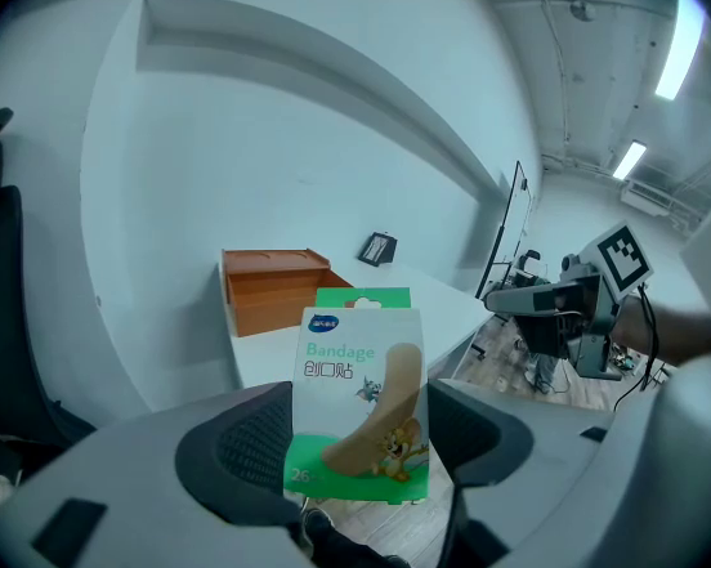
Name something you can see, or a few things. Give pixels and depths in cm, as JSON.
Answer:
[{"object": "orange box", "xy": [273, 293], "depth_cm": 46.8}, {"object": "small package", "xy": [358, 388], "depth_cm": 8.6}]

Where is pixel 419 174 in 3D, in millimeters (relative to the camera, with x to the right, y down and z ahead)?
(385, -674, 1073)

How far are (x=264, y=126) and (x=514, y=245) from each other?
311.3 centimetres

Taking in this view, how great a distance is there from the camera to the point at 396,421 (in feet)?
0.250

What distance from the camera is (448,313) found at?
0.577m

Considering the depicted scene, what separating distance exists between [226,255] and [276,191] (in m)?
0.328

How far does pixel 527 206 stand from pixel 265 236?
3.350 meters

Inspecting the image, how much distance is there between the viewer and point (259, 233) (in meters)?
0.684

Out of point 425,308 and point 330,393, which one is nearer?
point 330,393

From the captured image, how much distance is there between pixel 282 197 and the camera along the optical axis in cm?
68.4

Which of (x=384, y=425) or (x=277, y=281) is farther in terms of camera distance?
(x=277, y=281)

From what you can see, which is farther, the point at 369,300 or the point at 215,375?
the point at 215,375

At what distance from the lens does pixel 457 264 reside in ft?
6.327

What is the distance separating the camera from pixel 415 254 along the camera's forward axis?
1359mm

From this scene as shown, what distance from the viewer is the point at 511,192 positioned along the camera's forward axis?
1.428m

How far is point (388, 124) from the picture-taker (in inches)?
31.90

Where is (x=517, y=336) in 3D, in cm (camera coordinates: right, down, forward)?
(253.3, 81.4, 244.8)

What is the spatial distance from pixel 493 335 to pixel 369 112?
2937 mm
